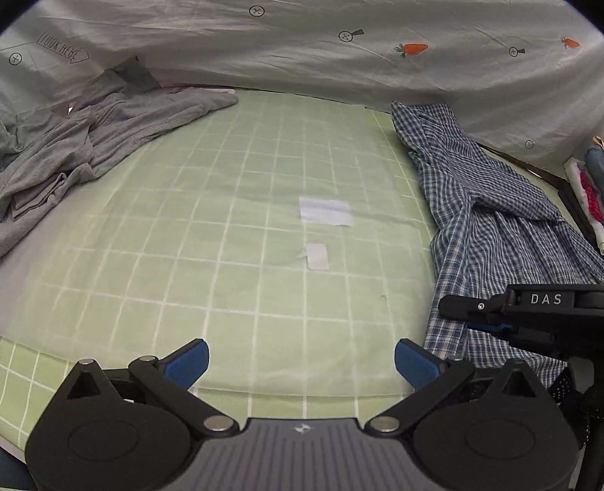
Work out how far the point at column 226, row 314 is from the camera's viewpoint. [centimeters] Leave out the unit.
21.3

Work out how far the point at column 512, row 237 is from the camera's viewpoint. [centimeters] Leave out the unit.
32.6

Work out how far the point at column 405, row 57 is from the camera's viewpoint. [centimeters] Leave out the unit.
43.0

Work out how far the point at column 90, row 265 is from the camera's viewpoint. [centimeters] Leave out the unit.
21.2

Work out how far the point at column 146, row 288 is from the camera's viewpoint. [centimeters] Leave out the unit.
21.2

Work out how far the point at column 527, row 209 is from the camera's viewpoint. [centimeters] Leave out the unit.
37.4

